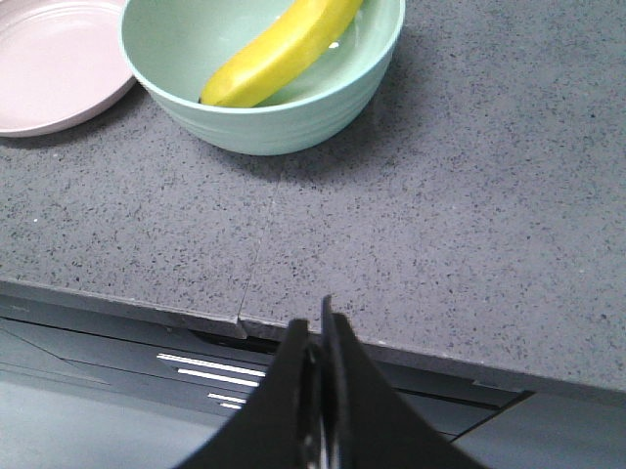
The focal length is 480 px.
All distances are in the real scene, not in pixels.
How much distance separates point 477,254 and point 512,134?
112mm

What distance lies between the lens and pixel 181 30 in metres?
0.38

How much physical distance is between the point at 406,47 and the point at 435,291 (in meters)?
0.23

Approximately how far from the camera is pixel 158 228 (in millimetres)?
358

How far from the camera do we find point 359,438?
0.07m

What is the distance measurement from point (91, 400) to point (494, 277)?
1085 millimetres

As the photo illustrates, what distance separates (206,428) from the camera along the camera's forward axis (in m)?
1.08

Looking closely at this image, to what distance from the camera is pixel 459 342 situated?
302 millimetres

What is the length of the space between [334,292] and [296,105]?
126 millimetres

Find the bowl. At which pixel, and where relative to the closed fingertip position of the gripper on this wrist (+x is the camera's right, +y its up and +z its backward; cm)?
[294,117], offset (-1.2, 9.6, -17.5)

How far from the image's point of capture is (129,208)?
368 millimetres

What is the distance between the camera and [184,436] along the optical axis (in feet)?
3.52

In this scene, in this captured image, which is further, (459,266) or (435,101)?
(435,101)

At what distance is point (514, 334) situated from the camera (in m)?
0.30

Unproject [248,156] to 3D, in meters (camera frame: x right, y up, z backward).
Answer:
(-0.049, 0.053, -0.385)

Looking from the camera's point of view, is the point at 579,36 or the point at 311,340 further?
the point at 579,36

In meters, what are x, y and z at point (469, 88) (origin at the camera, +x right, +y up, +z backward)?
(0.133, 0.113, -0.406)

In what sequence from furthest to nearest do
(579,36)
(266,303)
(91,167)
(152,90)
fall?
(579,36), (91,167), (266,303), (152,90)

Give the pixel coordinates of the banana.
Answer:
(284,50)
